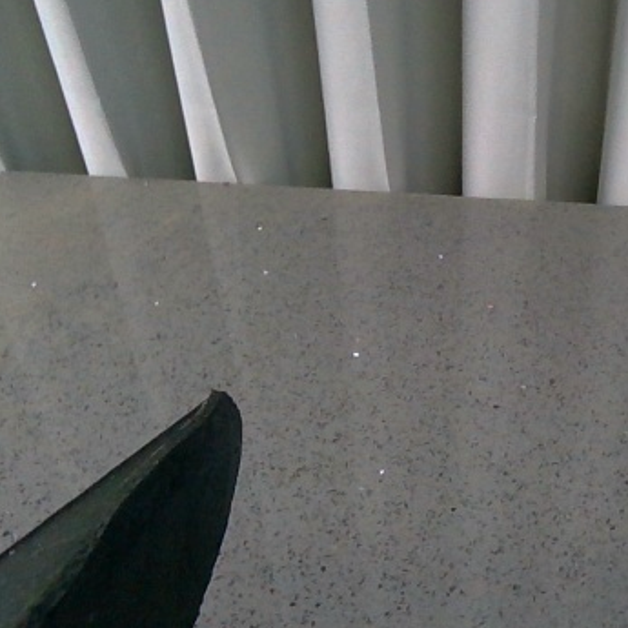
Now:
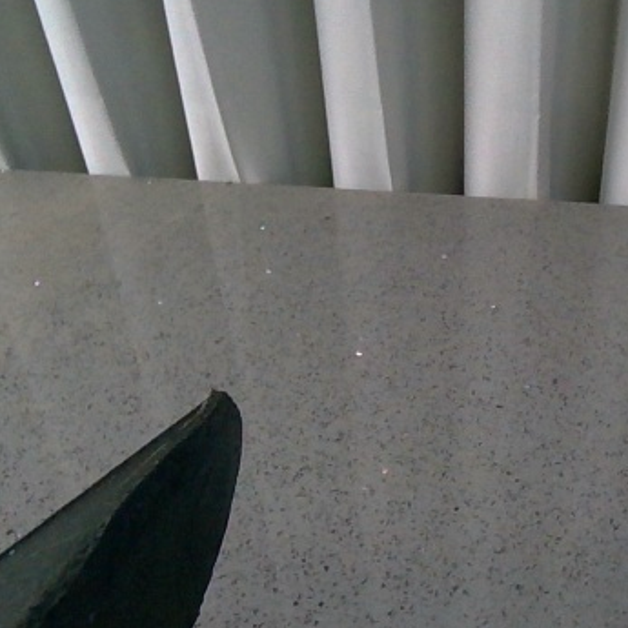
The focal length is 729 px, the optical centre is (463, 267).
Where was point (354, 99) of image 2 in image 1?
[351, 100]
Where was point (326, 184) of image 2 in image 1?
[324, 185]
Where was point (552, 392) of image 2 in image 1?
[549, 392]
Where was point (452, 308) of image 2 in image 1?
[449, 309]
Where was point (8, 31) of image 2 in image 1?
[5, 33]
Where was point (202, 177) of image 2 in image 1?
[200, 178]
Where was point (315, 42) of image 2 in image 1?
[313, 43]
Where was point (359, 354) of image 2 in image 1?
[356, 354]
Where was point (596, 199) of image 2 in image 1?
[593, 199]
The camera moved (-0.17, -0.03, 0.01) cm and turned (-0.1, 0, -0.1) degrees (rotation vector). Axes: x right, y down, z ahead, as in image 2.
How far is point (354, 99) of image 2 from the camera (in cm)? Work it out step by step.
Same point in image 1: (351, 100)
Lens distortion: small
With the camera's turn undone = (351, 100) rotated by (0.1, 0, 0.1) degrees = (351, 98)
Parallax in x = 351 - 354 = -3 px, too small to triangulate
Depth by eye: about 65.5 cm
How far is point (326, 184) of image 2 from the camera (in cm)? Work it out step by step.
Same point in image 1: (324, 185)
Lens distortion: small
With the camera's turn undone = (324, 185) rotated by (0.1, 0, 0.1) degrees = (324, 183)
Parallax in x = 324 - 326 = -2 px, too small to triangulate
Depth by eye: about 75.7 cm
